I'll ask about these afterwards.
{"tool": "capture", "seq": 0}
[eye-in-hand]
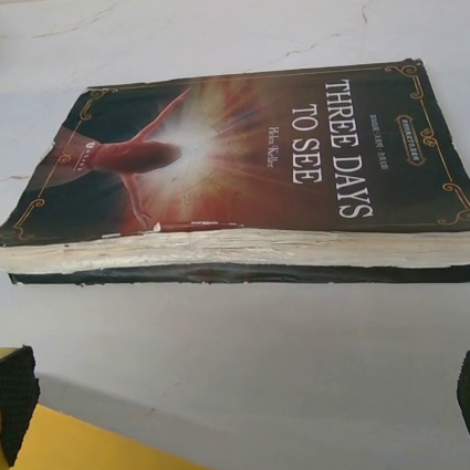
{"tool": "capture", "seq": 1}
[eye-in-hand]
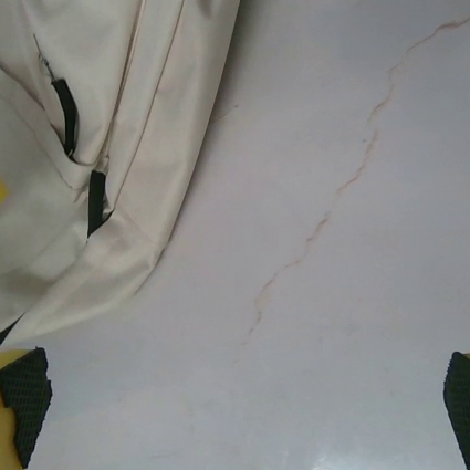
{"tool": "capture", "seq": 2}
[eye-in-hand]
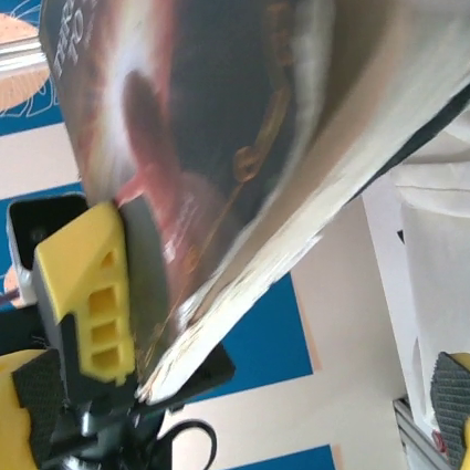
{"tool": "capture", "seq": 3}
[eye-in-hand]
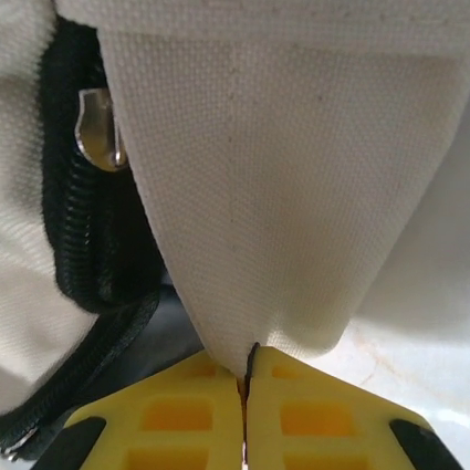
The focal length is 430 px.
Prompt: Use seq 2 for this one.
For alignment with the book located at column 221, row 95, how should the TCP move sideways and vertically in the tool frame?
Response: 0.5 centimeters left / 5.5 centimeters up

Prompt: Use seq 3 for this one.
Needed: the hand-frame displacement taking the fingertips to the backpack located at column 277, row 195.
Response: 0.5 centimeters right / 4.3 centimeters up / 0.2 centimeters back

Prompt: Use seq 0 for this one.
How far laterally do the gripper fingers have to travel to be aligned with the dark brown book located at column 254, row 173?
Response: 0.4 centimeters right

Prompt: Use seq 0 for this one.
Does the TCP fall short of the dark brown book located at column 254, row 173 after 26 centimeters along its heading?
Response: no

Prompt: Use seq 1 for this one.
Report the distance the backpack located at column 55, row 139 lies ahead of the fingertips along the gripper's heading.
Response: about 22.7 centimeters

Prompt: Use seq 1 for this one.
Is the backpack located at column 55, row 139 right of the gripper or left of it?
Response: left

